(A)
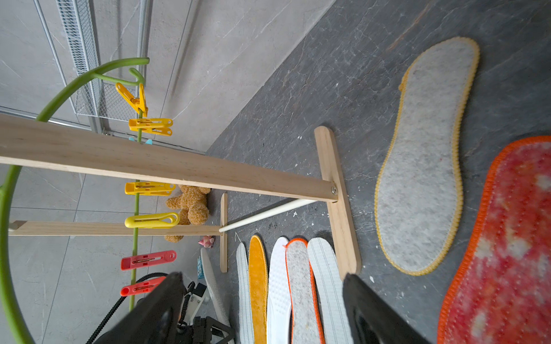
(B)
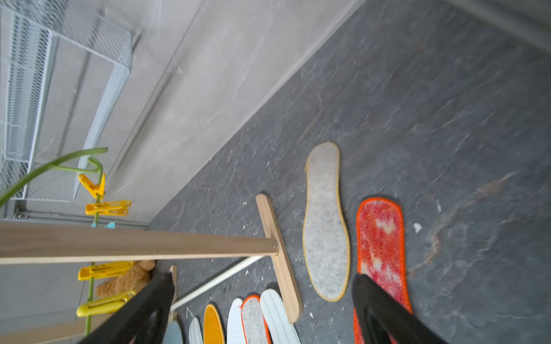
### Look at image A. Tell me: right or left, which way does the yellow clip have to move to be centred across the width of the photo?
right

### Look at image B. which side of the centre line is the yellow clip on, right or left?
left

